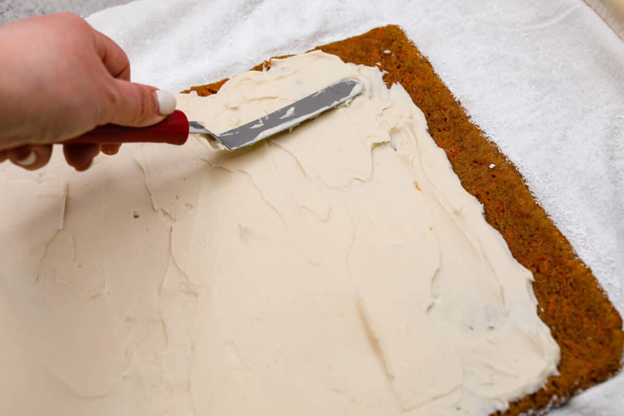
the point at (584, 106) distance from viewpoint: 50 cm.
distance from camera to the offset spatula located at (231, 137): 44 cm.
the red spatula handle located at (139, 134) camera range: 37 cm.
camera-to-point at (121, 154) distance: 44 cm.
